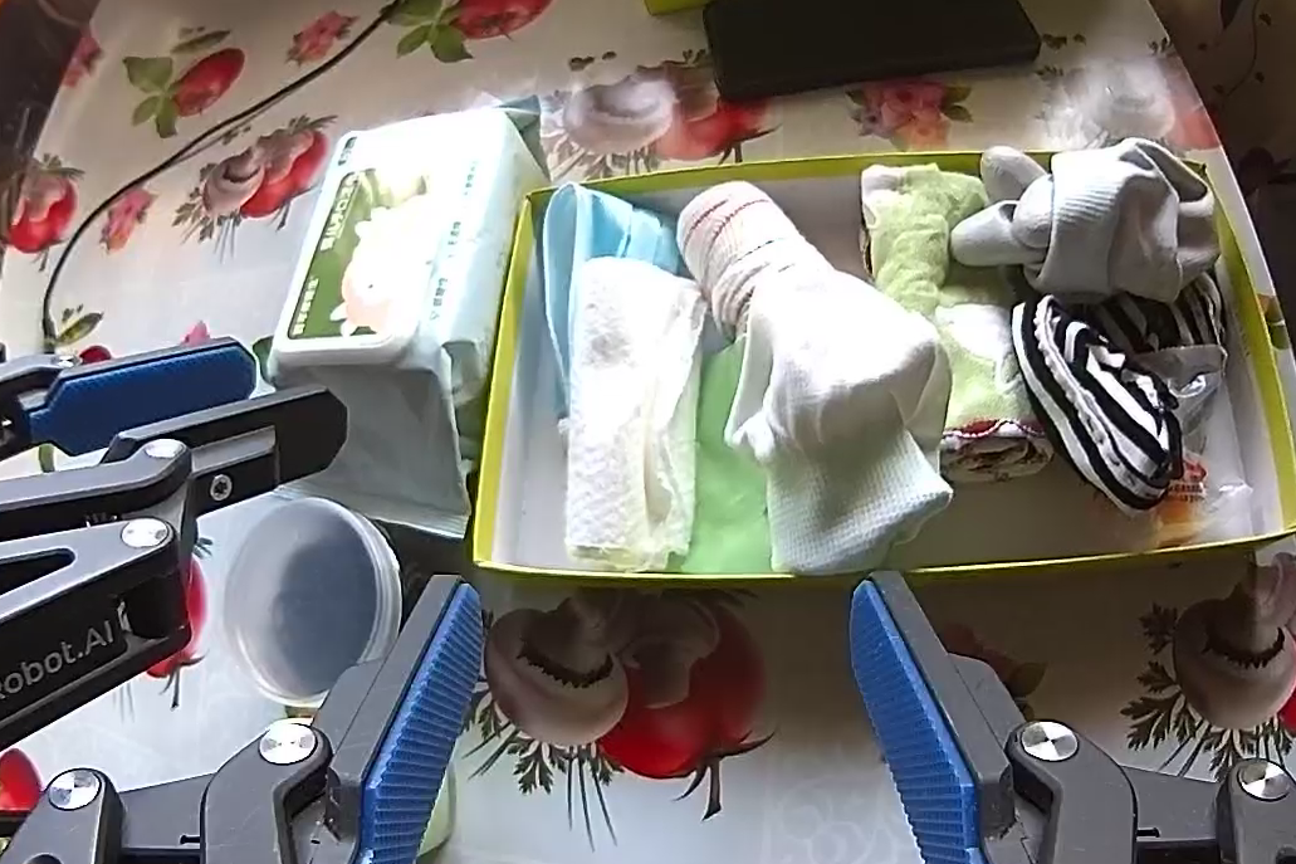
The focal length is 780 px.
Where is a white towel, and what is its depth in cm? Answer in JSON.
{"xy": [626, 429], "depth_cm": 24.7}
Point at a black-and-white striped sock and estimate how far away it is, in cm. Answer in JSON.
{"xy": [1104, 404], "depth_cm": 20.1}
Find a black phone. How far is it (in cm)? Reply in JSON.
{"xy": [869, 27], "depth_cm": 34.0}
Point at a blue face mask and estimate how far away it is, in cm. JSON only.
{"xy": [567, 238], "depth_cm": 27.9}
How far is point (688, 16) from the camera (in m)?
0.382
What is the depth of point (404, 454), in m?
0.265
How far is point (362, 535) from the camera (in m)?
0.230
